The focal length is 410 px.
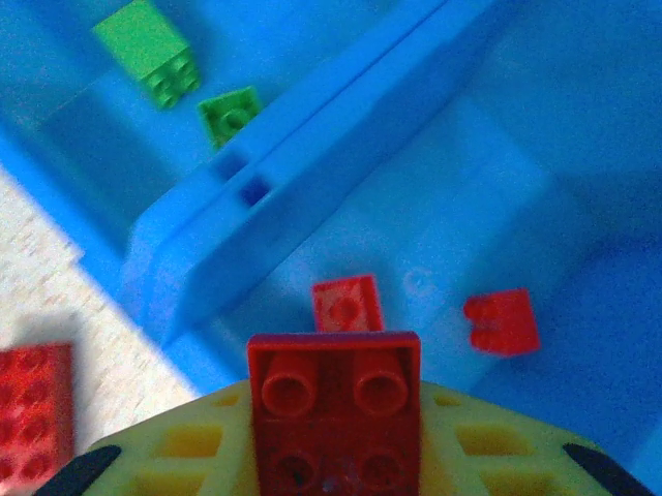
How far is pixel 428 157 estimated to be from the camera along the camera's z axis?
0.809ft

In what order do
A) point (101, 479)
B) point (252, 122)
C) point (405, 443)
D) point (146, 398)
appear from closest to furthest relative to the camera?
point (101, 479) < point (405, 443) < point (252, 122) < point (146, 398)

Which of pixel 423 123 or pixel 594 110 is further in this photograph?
pixel 423 123

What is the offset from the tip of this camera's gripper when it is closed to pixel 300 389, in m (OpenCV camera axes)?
(-0.007, -0.009, -0.016)

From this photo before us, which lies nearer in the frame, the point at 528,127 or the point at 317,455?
the point at 317,455

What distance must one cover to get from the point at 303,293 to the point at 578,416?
0.453 feet

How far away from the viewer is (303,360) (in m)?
0.075

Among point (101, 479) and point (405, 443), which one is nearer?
point (101, 479)

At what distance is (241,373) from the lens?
171 mm

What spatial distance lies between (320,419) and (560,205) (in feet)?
0.761

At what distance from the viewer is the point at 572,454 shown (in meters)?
0.060

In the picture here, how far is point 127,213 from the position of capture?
22.5 centimetres

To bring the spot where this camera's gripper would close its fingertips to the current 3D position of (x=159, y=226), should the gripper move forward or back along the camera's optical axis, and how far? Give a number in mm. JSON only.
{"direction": "forward", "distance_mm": 23}

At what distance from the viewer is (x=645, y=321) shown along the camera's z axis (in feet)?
0.549

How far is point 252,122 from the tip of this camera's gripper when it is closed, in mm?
85

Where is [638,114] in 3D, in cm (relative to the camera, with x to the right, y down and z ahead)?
(13.8, -6.2, 18.1)

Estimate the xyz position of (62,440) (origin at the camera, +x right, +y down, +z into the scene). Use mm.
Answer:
(-131, 92, 194)

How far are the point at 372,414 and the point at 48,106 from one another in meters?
0.251

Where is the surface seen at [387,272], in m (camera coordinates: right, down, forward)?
(0.031, 0.012, 0.233)

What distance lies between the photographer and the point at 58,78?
21.7 centimetres

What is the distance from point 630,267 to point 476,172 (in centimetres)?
9.6

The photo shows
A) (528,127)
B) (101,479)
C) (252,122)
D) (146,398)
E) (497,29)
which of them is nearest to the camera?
(101,479)

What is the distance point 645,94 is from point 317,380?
193 mm

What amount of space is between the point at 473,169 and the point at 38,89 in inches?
9.76

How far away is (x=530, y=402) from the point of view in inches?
7.39

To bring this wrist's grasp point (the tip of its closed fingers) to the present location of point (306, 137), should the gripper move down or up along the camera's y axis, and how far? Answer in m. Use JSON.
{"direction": "up", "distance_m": 0.070}

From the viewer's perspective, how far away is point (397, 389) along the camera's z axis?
74mm
